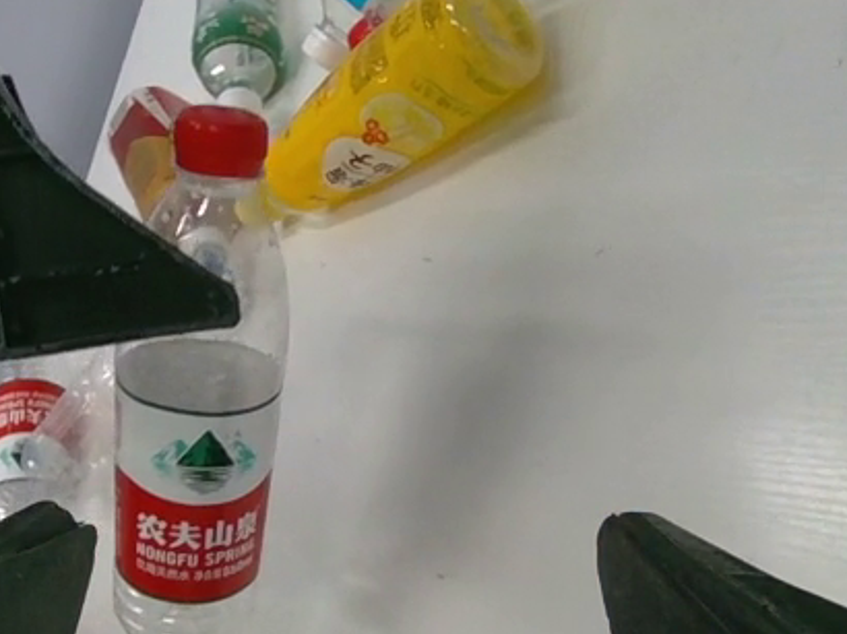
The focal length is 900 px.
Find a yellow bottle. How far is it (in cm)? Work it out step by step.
Position in the image: (451, 56)
Endpoints: (356, 48), (435, 149)
Apparent size = sqrt((435 - 356)^2 + (149 - 48)^2) = 128 px
Physical size ≈ 6.5 cm
Depth = focal length * physical size / apparent size = 900 * 6.5 / 128 = 45.7 cm
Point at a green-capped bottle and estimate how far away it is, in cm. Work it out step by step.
Position in the image: (238, 46)
Endpoints: (199, 8), (275, 8)
Apparent size = 275 - 199 = 76 px
Physical size ≈ 5.3 cm
Depth = focal length * physical size / apparent size = 900 * 5.3 / 76 = 62.8 cm
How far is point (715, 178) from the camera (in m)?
0.37
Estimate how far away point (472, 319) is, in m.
0.45
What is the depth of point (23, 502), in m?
0.67
